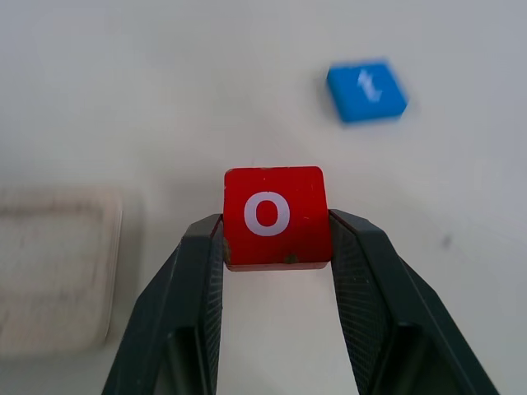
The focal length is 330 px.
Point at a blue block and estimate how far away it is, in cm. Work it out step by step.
Location: (365, 90)
Endpoints: (333, 95), (397, 86)
Span in pixels = sqrt((397 - 333)^2 + (95 - 86)^2) = 65 px
Actual span ≈ 3.2 cm
Depth = focal length * actual span / span in pixels = 330 * 3.2 / 65 = 16.2 cm
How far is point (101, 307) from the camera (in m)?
0.121
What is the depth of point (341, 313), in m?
0.088
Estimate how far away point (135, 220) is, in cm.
13.5
